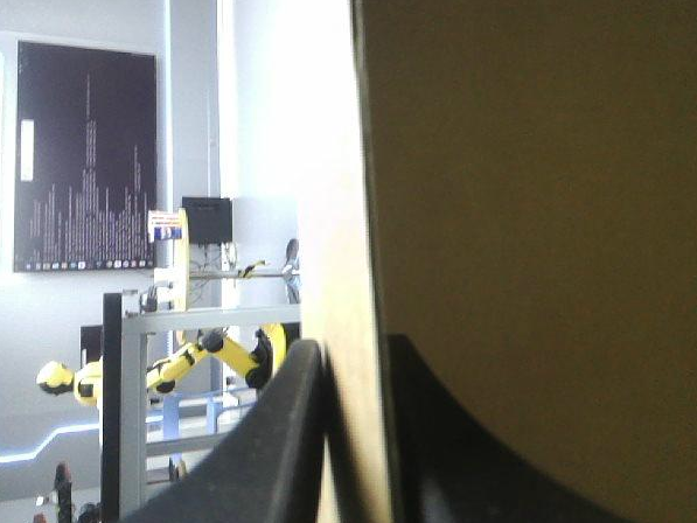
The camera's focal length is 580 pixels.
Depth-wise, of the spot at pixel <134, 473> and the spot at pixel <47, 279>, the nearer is the spot at pixel <134, 473>.
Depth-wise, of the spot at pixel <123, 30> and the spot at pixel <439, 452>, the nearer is the spot at pixel <439, 452>.
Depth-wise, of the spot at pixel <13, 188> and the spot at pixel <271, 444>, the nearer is the spot at pixel <271, 444>.
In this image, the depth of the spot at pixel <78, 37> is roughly 3.99 metres.
